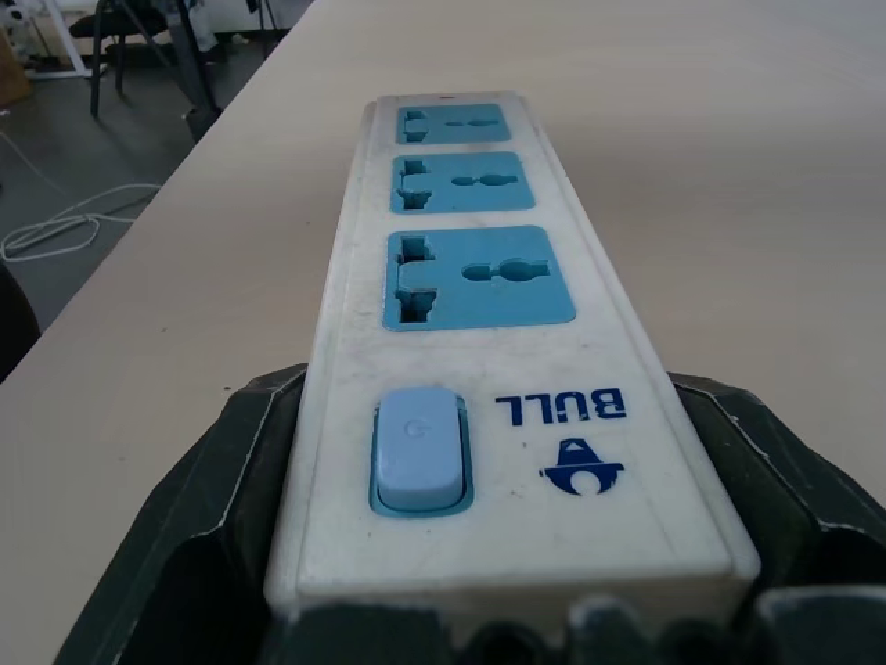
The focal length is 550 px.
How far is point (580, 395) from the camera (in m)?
0.076
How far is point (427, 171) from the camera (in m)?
0.134
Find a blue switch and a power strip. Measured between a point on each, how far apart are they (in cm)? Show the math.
Blue switch: at (420, 463), depth ≈ 6.6 cm
Power strip: at (500, 460), depth ≈ 6.9 cm
Offset across the image ≈ 1.0 cm
Depth offset = 6.9 - 6.6 = 0.3 cm
Distance = √(offset across the image² + depth offset²) = √(1.0² + 0.3²) = 1.0 cm
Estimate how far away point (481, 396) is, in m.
0.076
